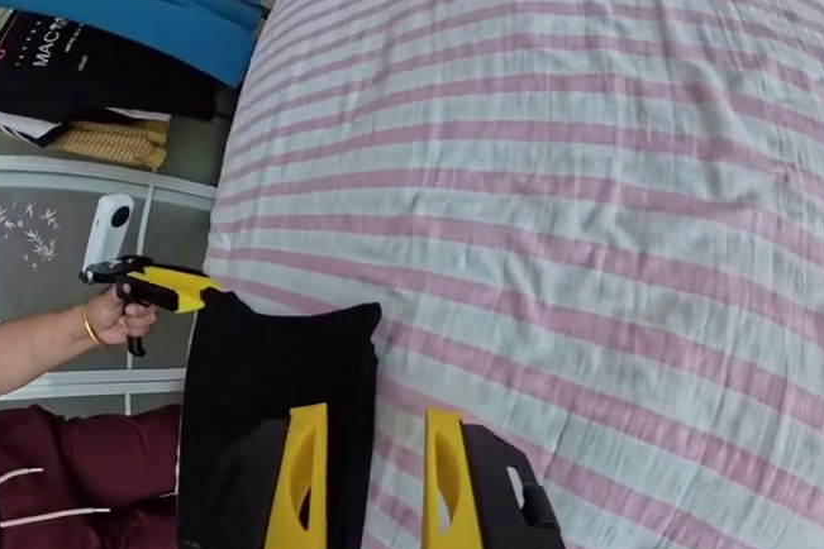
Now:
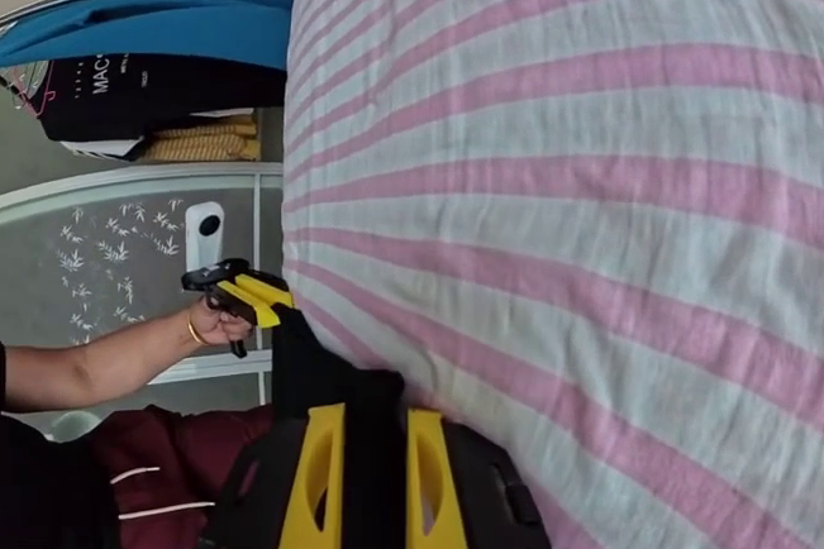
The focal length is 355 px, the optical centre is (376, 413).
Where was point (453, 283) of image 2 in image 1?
[424, 242]
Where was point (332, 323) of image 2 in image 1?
[277, 294]
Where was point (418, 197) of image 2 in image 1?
[395, 189]
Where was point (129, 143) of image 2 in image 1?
[47, 126]
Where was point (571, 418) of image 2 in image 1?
[515, 305]
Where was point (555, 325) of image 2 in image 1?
[501, 257]
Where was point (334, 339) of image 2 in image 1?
[280, 307]
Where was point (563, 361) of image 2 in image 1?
[508, 274]
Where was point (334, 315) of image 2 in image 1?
[282, 286]
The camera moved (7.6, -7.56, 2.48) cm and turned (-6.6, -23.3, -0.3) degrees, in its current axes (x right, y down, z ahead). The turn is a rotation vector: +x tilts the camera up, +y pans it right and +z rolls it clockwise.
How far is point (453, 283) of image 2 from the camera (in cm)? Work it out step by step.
Match in image 1: (424, 242)
Lens distortion: too large to triangulate
Depth by eye ≈ 14.2 cm
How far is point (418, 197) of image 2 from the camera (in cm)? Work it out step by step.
Match in image 1: (395, 189)
Lens distortion: too large to triangulate
Depth by eye ≈ 15.4 cm
